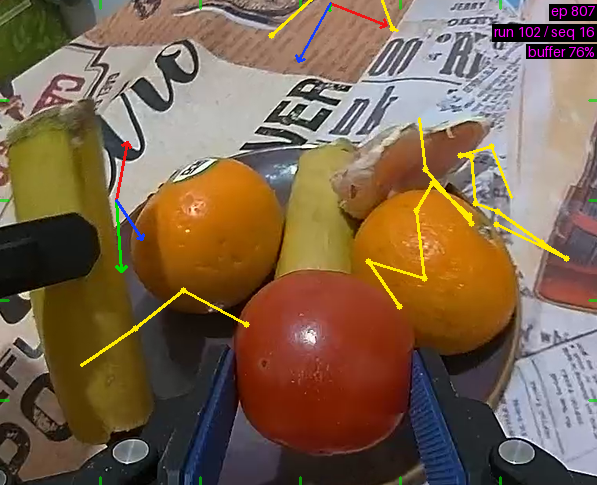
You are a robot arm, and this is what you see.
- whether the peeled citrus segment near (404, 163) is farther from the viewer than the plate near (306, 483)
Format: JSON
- {"result": true}
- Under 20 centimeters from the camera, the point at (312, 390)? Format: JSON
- {"result": true}
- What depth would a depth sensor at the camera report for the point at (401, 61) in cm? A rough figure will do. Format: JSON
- {"result_cm": 35}
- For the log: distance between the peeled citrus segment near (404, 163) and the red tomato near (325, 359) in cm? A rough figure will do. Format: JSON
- {"result_cm": 10}
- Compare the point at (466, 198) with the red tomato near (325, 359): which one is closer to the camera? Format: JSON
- {"result": "red tomato near (325, 359)"}
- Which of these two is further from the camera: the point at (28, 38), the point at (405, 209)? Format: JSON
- {"result": "point at (28, 38)"}
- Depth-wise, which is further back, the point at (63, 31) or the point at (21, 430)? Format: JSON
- {"result": "point at (63, 31)"}
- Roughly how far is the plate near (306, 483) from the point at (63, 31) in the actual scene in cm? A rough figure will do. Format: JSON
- {"result_cm": 170}
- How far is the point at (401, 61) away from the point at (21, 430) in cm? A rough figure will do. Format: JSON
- {"result_cm": 34}
